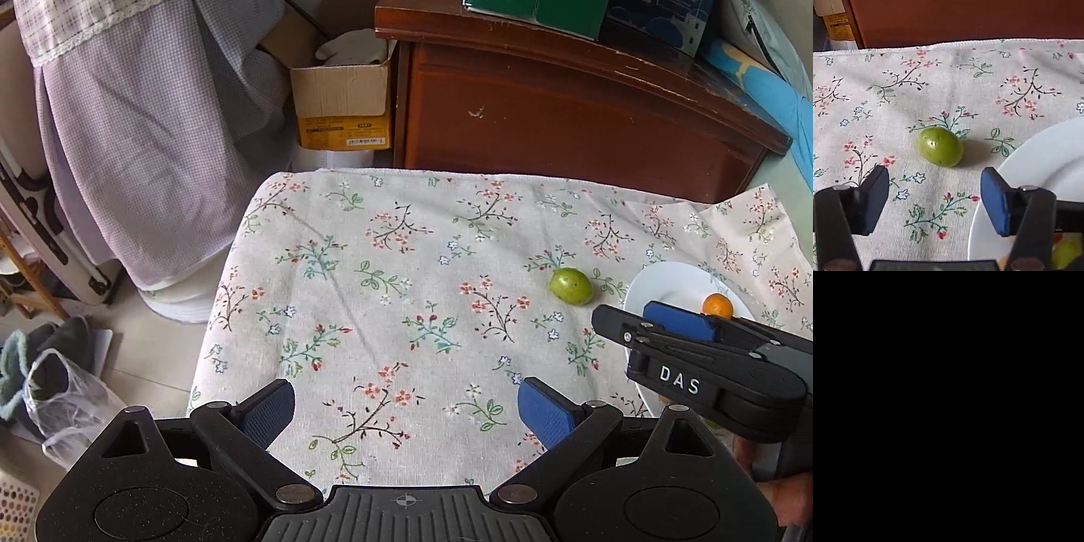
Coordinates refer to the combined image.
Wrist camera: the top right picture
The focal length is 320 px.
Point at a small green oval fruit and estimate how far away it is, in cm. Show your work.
Pixel: (940, 146)
Edge pixels: (915, 137), (962, 155)
Span in the image = √((962 - 915)² + (155 - 137)²) = 50 px
True span ≈ 3.8 cm
Depth = focal length × true span / span in the image = 320 × 3.8 / 50 = 24.3 cm
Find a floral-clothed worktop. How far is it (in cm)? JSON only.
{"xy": [835, 106], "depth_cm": 31.0}
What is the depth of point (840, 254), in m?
0.06
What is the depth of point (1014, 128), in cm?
25.0
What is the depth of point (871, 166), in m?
0.24
